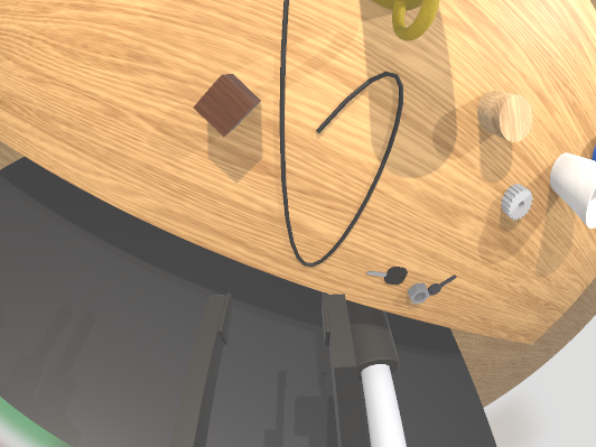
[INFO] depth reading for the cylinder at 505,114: 180 mm.
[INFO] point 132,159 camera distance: 249 mm.
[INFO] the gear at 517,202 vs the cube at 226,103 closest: The cube.
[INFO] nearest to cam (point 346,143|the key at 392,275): Point 346,143.
